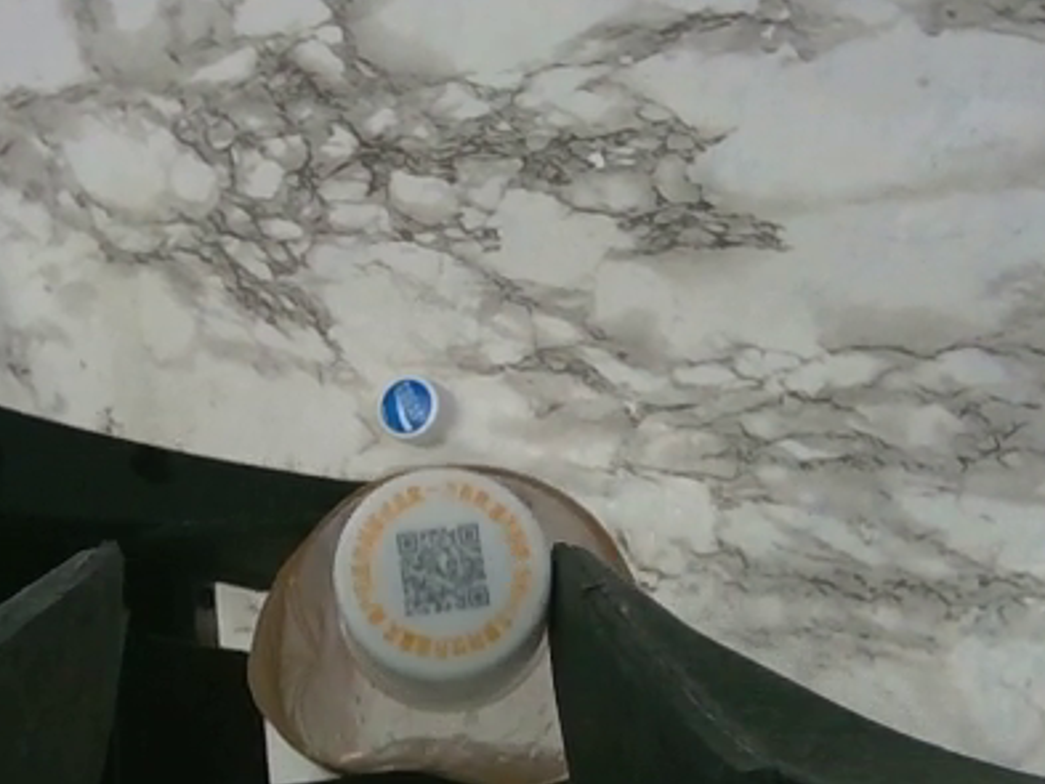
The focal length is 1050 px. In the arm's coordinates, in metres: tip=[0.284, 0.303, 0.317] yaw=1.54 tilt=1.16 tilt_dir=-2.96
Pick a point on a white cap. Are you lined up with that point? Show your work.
White cap: at (442, 567)
Going straight down, the gripper lands at: (692, 649)
Offset right in the picture: about 0.019 m (as if seen from straight overhead; perspective puts the point's pixel left of the landing spot)
Offset up in the picture: about 0.000 m
Picture right, in the arm's axes = (cos(yaw), sin(yaw)) = (cos(1.54), sin(1.54)) = (0.031, 1.000)
Picture up, in the arm's axes = (-sin(yaw), cos(yaw)) = (-1.000, 0.031)
Move = offset right * picture right + offset up * picture up = 0.019 * (0.031, 1.000) + 0.000 * (-1.000, 0.031) = (0.001, 0.019) m
Target = tip + move = (0.284, 0.303) + (0.001, 0.019) = (0.285, 0.322) m
Distance to move = sqrt(0.001^2 + 0.019^2) = 0.019 m
Lined up (within 0.02 m)? 0.019 < 0.02, so yes
